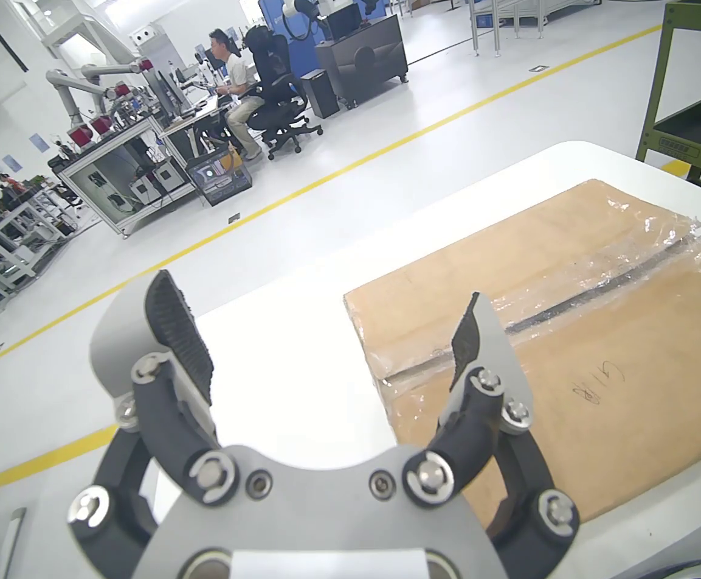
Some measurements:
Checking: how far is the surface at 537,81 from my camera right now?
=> 2.24 m
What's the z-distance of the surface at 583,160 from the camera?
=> 0.58 m
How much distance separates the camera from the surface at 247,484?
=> 0.06 m
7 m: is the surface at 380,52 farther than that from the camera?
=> nope
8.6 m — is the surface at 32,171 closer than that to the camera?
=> yep
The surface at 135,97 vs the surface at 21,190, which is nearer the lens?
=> the surface at 135,97
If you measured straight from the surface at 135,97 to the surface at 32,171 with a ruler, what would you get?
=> 3.07 m
